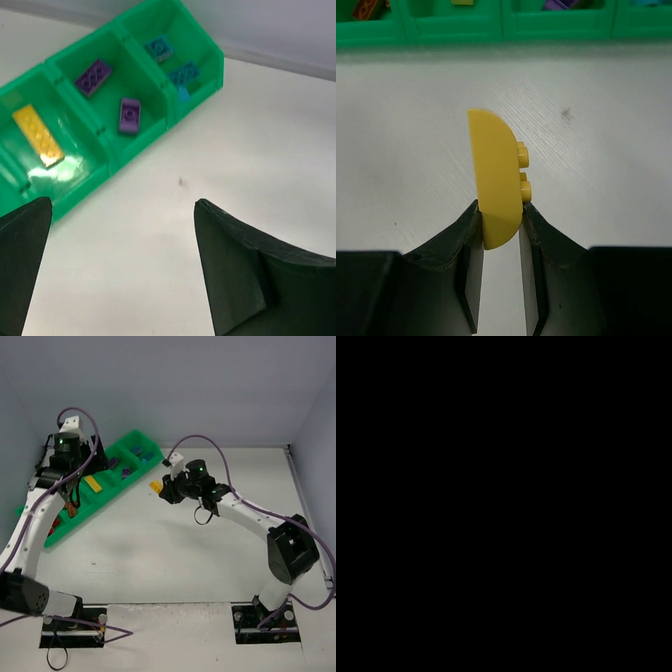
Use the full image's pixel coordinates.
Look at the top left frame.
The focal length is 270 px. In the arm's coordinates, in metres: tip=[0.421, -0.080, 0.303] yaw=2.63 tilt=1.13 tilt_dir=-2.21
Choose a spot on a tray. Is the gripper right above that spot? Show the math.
Tray: at (133, 150)
Where the gripper would land: (82, 224)
Gap right in the image ~ 0.069 m
Gap up in the image ~ 0.108 m
Image right, in the arm's axes = (cos(yaw), sin(yaw)) = (cos(2.63), sin(2.63)) = (-0.872, 0.490)
Image up, in the arm's axes = (-sin(yaw), cos(yaw)) = (-0.490, -0.872)
Move = gap right * image right + gap up * image up = 0.069 * (-0.872, 0.490) + 0.108 * (-0.490, -0.872) = (-0.113, -0.060) m
New position = tip + move = (0.421, -0.080) + (-0.113, -0.060) = (0.308, -0.140) m
Distance to move = sqrt((-0.113)**2 + (-0.060)**2) = 0.128 m
Lined up (within 0.02 m)? 0.128 >= 0.02, so no
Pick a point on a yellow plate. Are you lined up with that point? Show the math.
Yellow plate: at (37, 135)
Where the gripper would land: (82, 224)
Gap right in the image ~ -0.073 m
Gap up in the image ~ 0.130 m
Image right, in the arm's axes = (cos(yaw), sin(yaw)) = (cos(2.63), sin(2.63)) = (-0.872, 0.490)
Image up, in the arm's axes = (-sin(yaw), cos(yaw)) = (-0.490, -0.872)
Move = gap right * image right + gap up * image up = -0.073 * (-0.872, 0.490) + 0.130 * (-0.490, -0.872) = (0.000, -0.149) m
New position = tip + move = (0.421, -0.080) + (0.000, -0.149) = (0.421, -0.229) m
Distance to move = sqrt(0.000**2 + (-0.149)**2) = 0.149 m
Lined up (within 0.02 m)? 0.149 >= 0.02, so no
